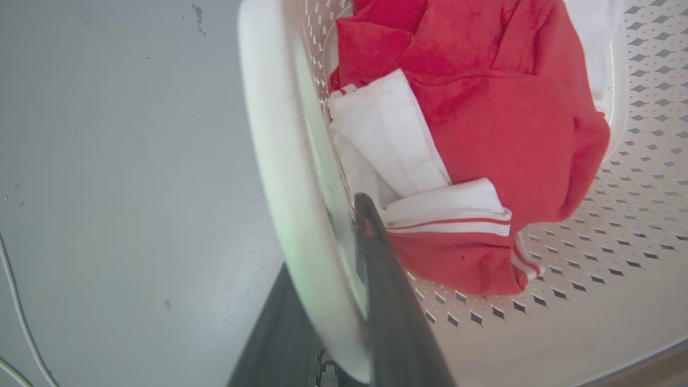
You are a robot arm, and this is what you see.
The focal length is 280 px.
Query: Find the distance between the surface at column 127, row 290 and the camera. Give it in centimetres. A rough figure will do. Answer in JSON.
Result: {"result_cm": 41}
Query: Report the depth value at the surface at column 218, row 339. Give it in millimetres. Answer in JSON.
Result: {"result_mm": 421}
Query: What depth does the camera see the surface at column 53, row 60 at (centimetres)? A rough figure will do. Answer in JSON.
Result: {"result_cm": 37}
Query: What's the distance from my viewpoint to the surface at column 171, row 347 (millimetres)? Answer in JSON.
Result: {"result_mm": 423}
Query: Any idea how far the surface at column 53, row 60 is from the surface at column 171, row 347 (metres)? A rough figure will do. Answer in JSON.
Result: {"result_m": 0.46}
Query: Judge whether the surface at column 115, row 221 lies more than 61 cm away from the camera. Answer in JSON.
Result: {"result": false}
